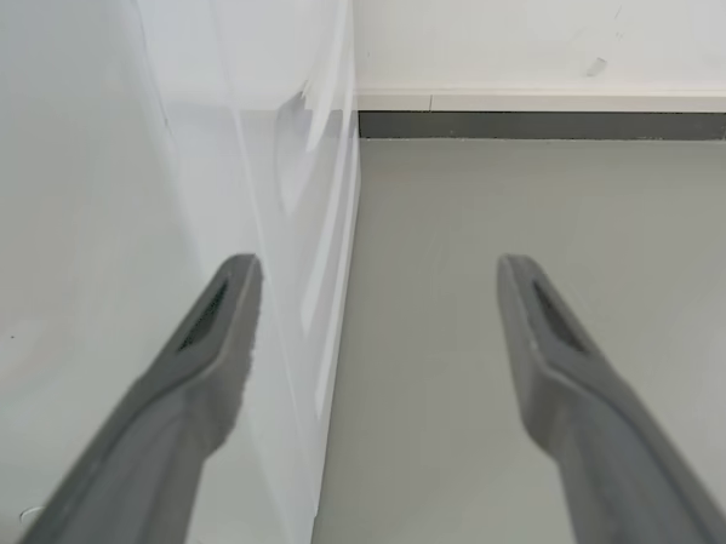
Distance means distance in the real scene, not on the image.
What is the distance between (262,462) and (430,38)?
2.020 ft

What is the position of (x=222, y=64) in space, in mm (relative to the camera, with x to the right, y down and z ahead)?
(-49, -73, 205)

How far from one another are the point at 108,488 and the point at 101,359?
187 millimetres

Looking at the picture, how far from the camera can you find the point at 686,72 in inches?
28.90

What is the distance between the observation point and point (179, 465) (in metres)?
0.075

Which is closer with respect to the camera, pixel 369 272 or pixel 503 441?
pixel 503 441

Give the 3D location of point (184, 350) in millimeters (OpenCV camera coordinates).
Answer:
(-26, 11, 87)

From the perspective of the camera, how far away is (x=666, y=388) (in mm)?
542

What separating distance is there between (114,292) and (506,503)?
1.244 ft

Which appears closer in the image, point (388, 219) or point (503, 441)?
point (503, 441)

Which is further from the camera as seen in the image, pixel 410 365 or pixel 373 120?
pixel 373 120

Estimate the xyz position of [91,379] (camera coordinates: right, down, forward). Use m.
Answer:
(-0.113, 0.045, 0.249)

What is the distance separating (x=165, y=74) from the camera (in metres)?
0.156

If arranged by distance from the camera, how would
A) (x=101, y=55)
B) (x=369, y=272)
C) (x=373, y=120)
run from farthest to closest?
(x=373, y=120) → (x=369, y=272) → (x=101, y=55)

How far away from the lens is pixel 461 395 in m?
0.550

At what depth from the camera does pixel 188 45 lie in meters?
0.171

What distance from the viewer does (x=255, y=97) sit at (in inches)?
9.83

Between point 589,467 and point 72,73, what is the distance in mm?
145

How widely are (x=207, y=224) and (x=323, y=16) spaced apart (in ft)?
0.985

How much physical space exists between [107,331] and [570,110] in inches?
27.88

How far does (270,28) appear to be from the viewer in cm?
27.4

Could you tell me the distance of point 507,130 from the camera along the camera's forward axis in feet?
2.701

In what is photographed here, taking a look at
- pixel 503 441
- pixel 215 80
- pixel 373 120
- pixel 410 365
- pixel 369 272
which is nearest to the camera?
pixel 215 80
